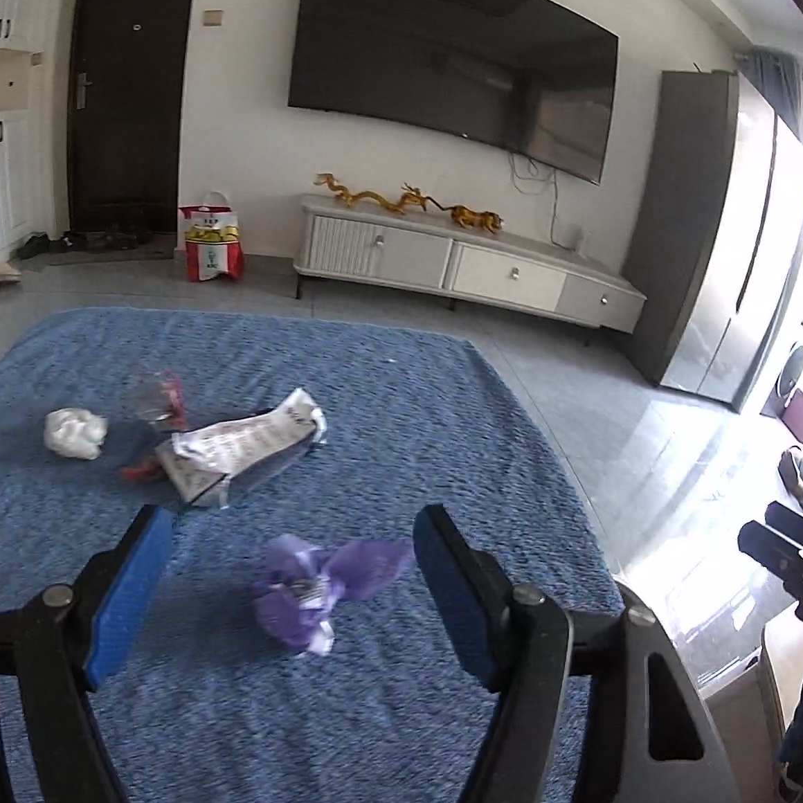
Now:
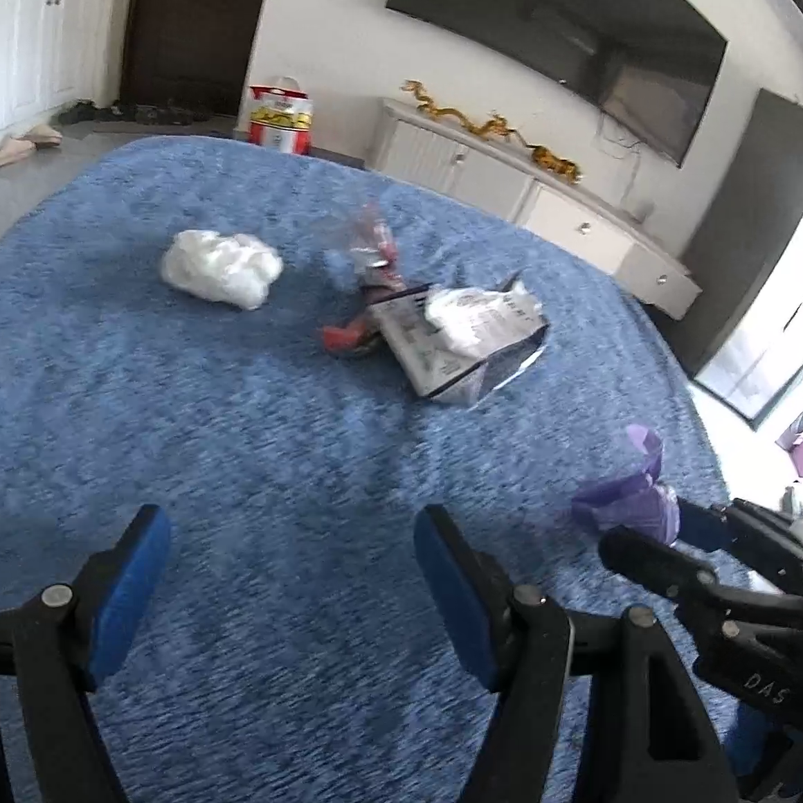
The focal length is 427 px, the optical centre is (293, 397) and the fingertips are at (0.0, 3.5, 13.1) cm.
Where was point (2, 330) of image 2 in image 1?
out of view
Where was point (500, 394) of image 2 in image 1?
[261, 492]
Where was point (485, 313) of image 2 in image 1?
[260, 430]
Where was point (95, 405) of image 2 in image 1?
[3, 525]
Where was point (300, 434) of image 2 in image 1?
[105, 534]
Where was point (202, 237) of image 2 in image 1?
[60, 416]
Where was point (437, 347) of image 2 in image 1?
[195, 469]
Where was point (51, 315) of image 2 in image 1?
out of view
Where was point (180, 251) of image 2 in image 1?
[48, 426]
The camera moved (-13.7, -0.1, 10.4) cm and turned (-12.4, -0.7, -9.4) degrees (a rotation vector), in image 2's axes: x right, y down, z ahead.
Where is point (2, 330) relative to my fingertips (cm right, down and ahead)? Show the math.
Match in image 1: out of view, so can't triangulate
Estimated depth ~ 17.2 cm
Right of the camera ~ -14.3 cm
Down from the camera ~ -3.3 cm
From the fingertips = (right, down, depth) - fingertips = (-14.3, -3.3, 17.2) - (0.0, 3.5, 13.1) = (-14.3, -6.8, 4.1) cm
Between the fingers? no
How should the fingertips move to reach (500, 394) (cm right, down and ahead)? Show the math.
Match in image 1: (261, 492)
Lens distortion: too large to triangulate
Estimated depth ~ 21.5 cm
Right of the camera ~ 11.4 cm
Down from the camera ~ -0.1 cm
From the fingertips = (right, down, depth) - fingertips = (11.4, -0.1, 21.5) - (0.0, 3.5, 13.1) = (11.4, -3.6, 8.4) cm
Between the fingers? no
